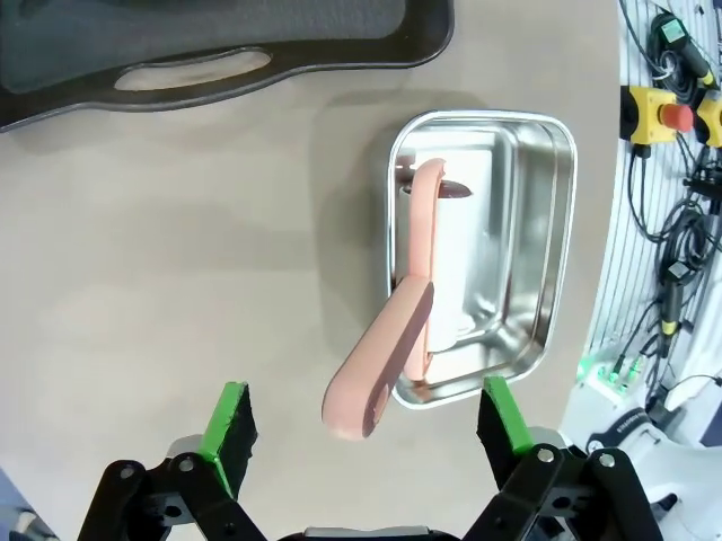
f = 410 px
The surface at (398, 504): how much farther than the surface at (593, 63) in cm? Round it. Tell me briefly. The surface at (398, 504) is farther by 13 cm.
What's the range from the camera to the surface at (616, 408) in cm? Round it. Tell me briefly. About 56 cm from the camera.
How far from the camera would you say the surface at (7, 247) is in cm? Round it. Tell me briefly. Close to 19 cm.
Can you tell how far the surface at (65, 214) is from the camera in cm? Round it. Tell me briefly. Around 20 cm.
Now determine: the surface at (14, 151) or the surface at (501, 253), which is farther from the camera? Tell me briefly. Looks like the surface at (501, 253).
